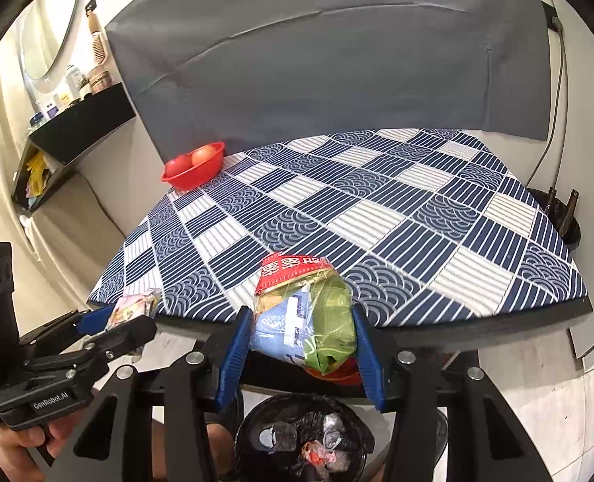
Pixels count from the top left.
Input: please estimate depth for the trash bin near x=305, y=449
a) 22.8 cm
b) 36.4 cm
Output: b)
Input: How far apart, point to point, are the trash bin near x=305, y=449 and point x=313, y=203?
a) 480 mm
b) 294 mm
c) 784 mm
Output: a)
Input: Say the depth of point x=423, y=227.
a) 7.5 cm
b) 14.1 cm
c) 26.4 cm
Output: c)
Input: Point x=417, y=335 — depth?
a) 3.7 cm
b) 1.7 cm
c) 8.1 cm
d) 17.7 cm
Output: d)
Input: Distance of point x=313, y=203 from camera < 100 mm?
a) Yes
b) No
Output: b)
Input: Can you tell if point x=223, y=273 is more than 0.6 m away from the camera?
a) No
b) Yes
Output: a)
